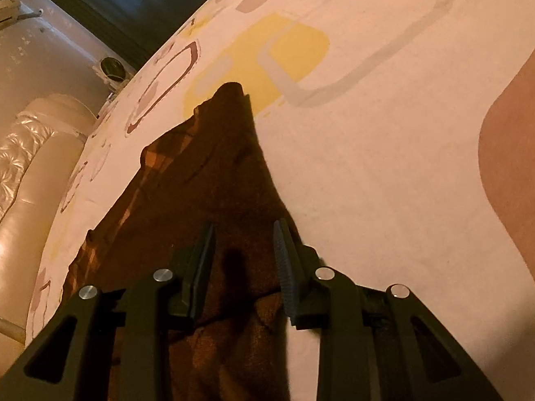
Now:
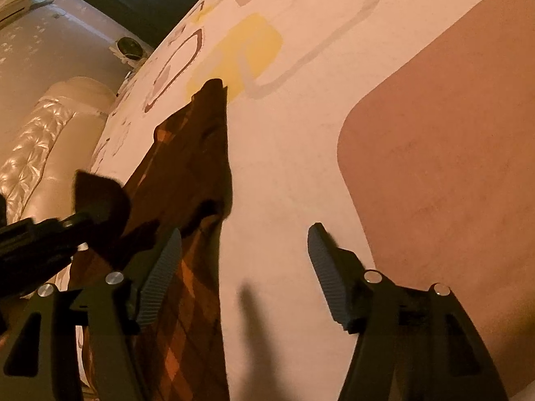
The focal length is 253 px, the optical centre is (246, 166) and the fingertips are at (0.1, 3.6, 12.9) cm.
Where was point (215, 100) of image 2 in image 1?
[241, 110]
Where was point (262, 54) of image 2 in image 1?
[299, 53]
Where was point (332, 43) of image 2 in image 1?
[414, 38]
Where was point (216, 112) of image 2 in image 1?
[247, 126]
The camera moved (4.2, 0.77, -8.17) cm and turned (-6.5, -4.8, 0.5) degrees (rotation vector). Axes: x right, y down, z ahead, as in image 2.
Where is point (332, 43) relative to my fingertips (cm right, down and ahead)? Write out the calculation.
Same point in image 1: (414, 38)
Lens distortion: too large to triangulate
Estimated depth ≈ 17.7 cm
Right of the camera ≈ 6.9 cm
Down from the camera ≈ -9.9 cm
Offset = (right, down, depth) - fingertips = (6.9, -9.9, 17.7) - (0.1, 3.6, 12.9) = (6.8, -13.5, 4.8) cm
Between the fingers? no
